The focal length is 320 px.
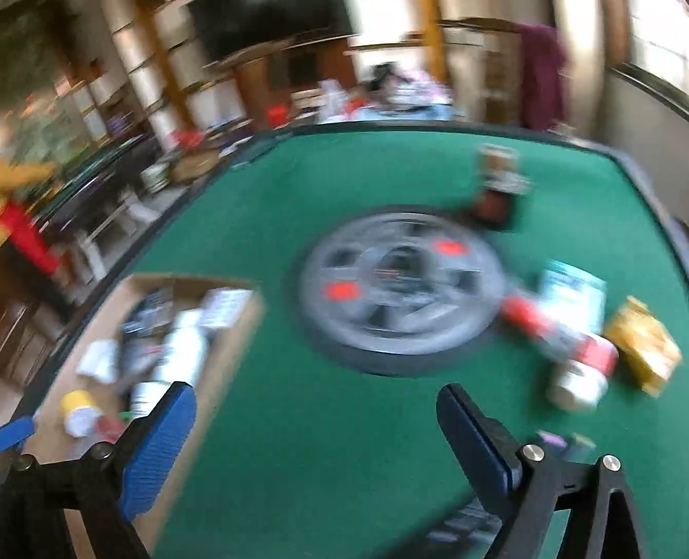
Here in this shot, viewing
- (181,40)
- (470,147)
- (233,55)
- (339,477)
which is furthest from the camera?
(181,40)

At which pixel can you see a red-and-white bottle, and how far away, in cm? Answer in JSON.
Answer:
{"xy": [573, 353], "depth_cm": 18.6}

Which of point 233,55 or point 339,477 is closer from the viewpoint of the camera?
point 339,477

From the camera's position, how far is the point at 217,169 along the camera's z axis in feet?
1.98

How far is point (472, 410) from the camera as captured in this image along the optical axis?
0.293 feet

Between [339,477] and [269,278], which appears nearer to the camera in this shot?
[339,477]

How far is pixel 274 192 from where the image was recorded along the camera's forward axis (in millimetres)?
477

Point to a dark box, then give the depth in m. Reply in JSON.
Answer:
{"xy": [496, 199], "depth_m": 0.317}

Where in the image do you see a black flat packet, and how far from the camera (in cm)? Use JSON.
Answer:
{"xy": [439, 543], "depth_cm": 14.0}

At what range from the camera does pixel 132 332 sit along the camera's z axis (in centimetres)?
24.6

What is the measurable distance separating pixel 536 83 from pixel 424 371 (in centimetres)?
114.0

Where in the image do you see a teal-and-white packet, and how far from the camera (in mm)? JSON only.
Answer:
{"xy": [573, 291], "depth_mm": 232}

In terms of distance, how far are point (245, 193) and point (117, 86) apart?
334.4cm

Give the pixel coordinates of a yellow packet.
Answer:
[645, 348]

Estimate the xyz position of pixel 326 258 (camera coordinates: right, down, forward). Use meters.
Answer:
(-0.019, -0.023, 0.342)

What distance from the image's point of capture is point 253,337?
0.28 meters

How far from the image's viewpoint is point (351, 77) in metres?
1.90

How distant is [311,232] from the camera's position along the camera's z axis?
0.38 meters

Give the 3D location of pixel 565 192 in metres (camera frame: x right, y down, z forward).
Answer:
(0.323, -0.129, 0.366)

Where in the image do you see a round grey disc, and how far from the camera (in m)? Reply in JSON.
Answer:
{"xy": [403, 291], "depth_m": 0.290}

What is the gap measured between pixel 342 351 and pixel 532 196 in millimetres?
334

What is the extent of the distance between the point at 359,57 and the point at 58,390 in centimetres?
233.3

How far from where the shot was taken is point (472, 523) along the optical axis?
0.475 feet
